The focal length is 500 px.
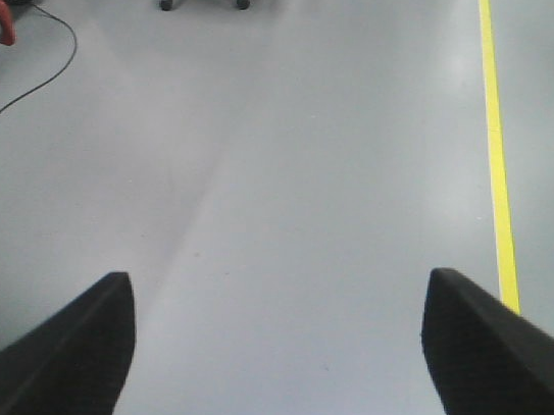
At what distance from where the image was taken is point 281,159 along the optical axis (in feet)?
5.710

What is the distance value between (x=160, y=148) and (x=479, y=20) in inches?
70.71

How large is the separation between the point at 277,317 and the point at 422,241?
53.8 cm

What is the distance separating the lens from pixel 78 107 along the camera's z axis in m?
1.797

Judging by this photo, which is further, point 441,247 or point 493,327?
point 441,247

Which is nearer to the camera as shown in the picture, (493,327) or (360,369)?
(493,327)

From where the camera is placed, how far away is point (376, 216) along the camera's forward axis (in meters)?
1.623

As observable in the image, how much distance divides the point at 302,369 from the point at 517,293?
27.33 inches

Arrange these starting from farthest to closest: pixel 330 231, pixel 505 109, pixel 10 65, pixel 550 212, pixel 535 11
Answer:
1. pixel 535 11
2. pixel 505 109
3. pixel 10 65
4. pixel 550 212
5. pixel 330 231

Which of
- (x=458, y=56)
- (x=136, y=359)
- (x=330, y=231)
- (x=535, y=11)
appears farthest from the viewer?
(x=535, y=11)

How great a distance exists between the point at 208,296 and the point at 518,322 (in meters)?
1.329

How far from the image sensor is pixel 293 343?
4.346 ft

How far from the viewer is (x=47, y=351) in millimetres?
84

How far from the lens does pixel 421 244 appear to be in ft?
5.162

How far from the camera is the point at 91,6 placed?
2217mm

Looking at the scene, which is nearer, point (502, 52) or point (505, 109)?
point (505, 109)

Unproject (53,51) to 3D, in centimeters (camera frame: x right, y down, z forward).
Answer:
(-88.3, -61.9, 198.2)

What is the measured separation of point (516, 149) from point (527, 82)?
0.493 metres

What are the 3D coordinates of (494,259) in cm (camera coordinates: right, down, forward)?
(67.0, 16.0, 156.6)

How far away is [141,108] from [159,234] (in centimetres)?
57.2

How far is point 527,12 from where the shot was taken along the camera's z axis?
2.623 metres

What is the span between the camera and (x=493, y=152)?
1881 millimetres

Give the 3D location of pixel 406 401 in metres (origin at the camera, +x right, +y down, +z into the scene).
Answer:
(0.317, 0.473, 1.266)
